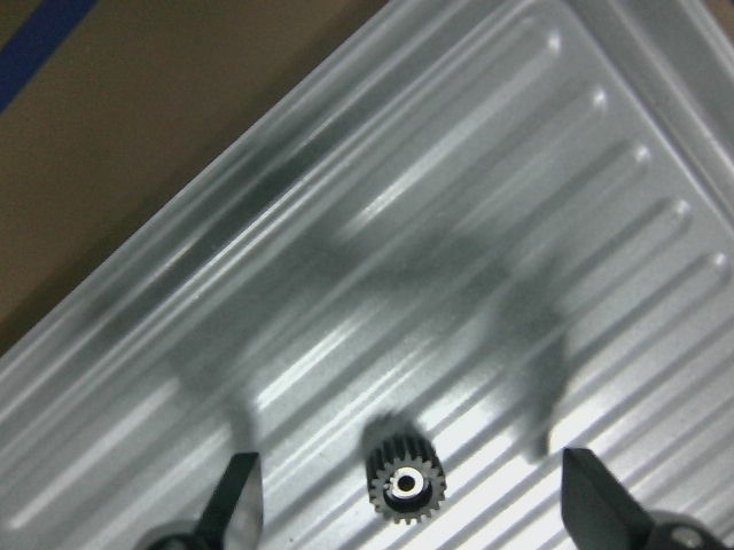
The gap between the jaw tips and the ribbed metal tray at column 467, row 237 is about 3 inches.
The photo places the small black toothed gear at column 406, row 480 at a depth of 6 inches.
